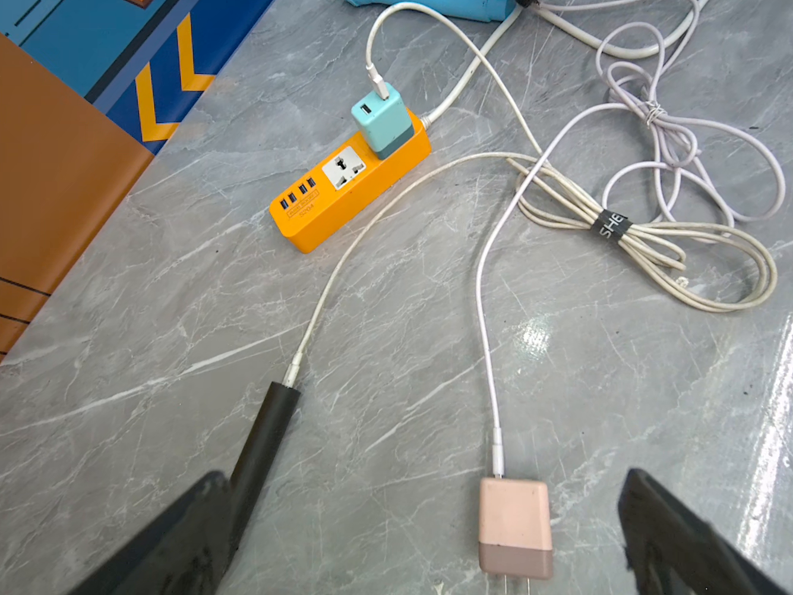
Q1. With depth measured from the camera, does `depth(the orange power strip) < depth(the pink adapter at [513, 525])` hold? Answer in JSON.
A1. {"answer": "no"}

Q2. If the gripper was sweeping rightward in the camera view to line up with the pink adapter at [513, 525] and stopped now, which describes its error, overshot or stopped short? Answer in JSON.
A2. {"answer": "stopped short"}

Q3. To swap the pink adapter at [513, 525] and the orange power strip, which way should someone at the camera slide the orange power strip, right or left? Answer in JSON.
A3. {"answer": "right"}

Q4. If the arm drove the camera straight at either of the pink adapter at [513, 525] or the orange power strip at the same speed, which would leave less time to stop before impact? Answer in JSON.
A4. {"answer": "the pink adapter"}

